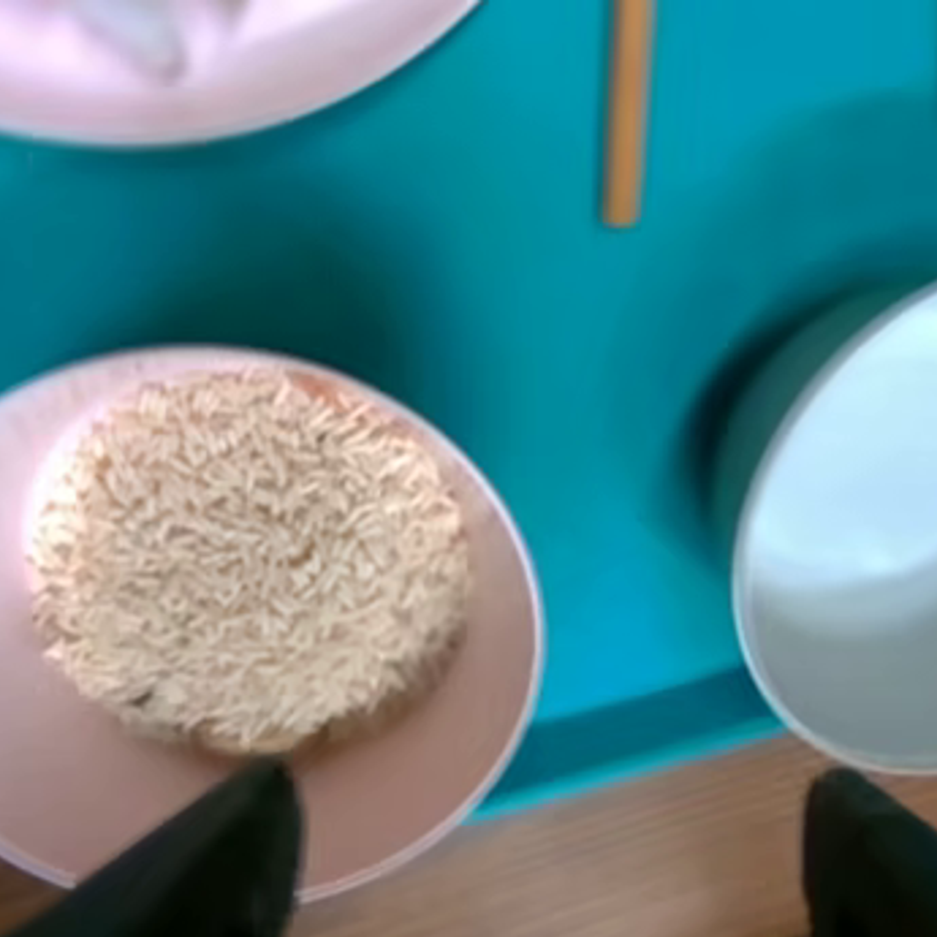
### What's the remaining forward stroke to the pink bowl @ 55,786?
6.1 centimeters

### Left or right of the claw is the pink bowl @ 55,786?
Left

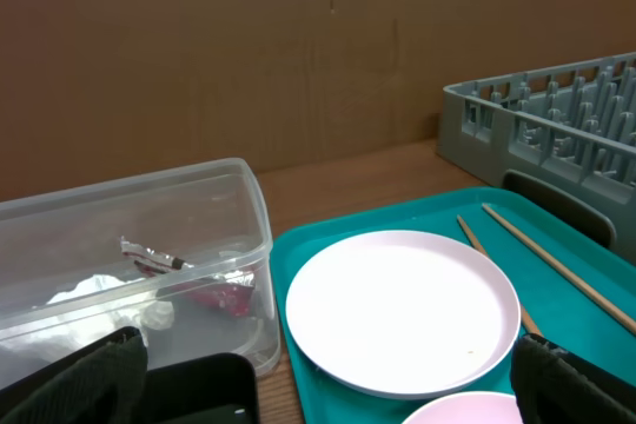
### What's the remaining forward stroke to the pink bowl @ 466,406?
6.6 centimeters

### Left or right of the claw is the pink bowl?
Right

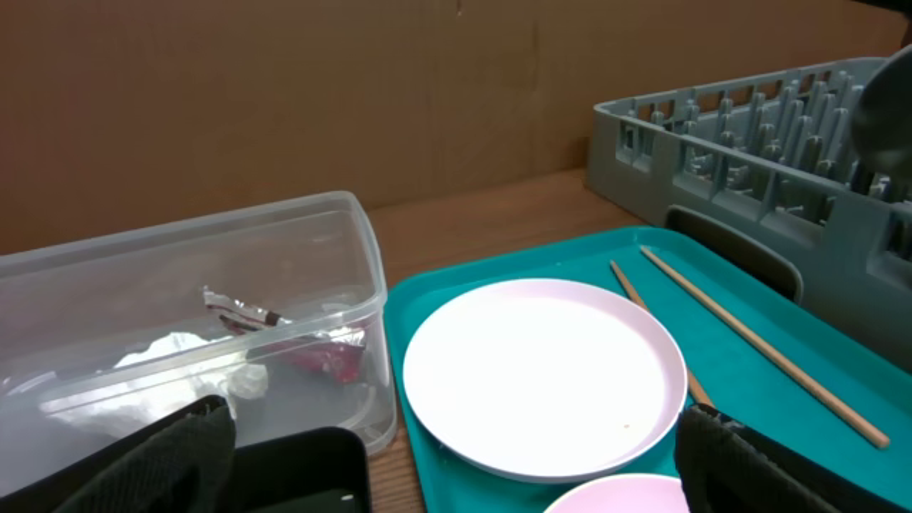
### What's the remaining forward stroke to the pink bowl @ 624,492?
6.6 centimeters

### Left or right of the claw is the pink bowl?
Right

